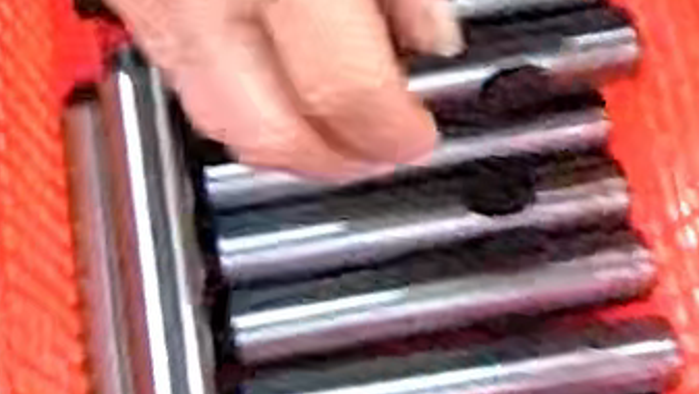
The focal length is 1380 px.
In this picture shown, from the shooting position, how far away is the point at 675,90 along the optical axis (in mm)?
462

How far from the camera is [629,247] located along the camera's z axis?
1.531 feet

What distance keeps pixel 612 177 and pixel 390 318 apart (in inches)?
3.55

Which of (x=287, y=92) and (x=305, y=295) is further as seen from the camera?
(x=305, y=295)

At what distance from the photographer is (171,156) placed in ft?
1.452

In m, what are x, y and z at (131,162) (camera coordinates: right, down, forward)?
(-0.070, -0.011, 0.442)

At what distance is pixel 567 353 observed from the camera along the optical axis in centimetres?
45.7

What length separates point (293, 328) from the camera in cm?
44.7

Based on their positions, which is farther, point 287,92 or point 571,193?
point 571,193

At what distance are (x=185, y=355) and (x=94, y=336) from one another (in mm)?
39

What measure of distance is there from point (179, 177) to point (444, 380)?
10.8cm

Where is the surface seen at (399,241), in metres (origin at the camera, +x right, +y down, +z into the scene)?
(0.016, 0.015, 0.463)

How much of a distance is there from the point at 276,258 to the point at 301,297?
0.050ft

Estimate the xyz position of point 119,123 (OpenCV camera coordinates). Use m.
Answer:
(-0.075, -0.024, 0.449)

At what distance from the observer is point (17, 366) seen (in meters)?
0.386

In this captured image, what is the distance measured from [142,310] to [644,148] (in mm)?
176

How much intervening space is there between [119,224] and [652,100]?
0.182 m

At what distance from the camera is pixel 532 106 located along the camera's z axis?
0.490m

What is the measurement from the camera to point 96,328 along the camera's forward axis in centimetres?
44.4

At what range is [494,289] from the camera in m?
0.462
